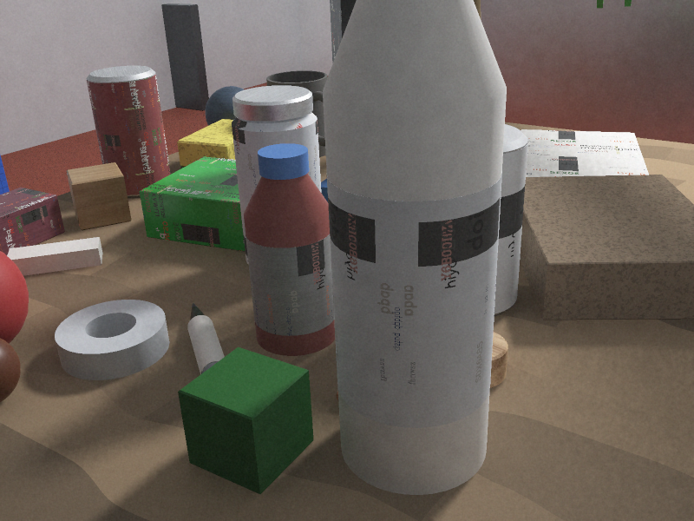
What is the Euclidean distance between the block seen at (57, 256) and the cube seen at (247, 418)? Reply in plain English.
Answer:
A straight line from the block seen at (57, 256) to the cube seen at (247, 418) would be 32.3 centimeters long.
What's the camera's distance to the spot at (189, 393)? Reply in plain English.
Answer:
The distance from the camera to the spot at (189, 393) is 35.2 centimeters.
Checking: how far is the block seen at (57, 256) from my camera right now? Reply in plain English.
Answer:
From the lens, the block seen at (57, 256) is about 58.6 centimeters away.
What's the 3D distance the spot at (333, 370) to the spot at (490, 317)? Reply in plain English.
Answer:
As the crow flies, the spot at (333, 370) to the spot at (490, 317) is 14.4 centimeters.
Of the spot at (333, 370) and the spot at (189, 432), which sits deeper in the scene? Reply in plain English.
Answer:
Depth comparison of the spot at (333, 370) and the spot at (189, 432): the farther is the spot at (333, 370).
